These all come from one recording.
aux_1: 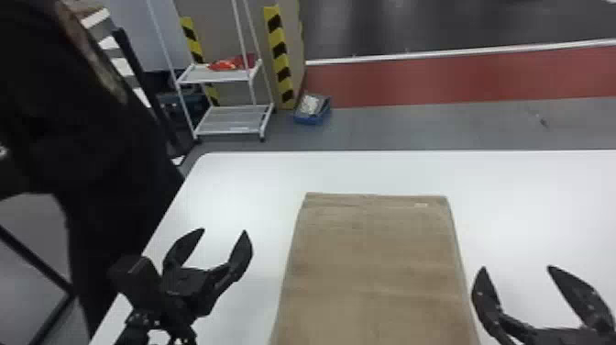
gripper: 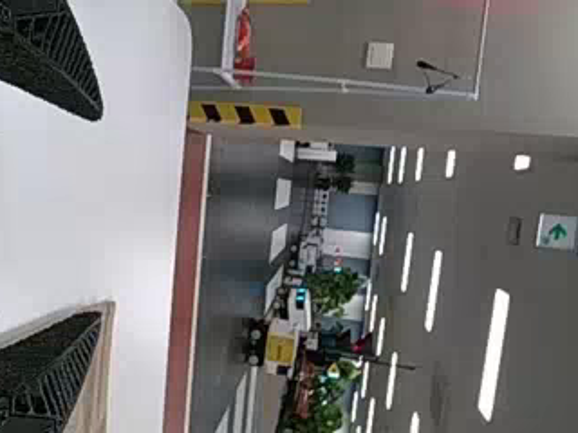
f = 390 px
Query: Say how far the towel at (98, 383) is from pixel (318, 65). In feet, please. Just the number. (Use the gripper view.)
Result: 6
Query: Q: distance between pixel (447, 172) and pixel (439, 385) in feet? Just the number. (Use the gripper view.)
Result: 11
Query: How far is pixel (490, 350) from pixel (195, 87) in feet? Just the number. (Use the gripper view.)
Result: 12
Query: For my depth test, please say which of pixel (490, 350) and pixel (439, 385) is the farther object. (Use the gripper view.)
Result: pixel (439, 385)
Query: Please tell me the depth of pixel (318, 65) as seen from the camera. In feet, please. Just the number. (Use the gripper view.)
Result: 7
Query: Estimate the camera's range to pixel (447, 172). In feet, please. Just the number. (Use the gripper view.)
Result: 21
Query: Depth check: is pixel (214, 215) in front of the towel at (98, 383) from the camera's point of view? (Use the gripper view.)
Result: nope
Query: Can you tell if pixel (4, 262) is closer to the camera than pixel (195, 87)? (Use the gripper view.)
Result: yep
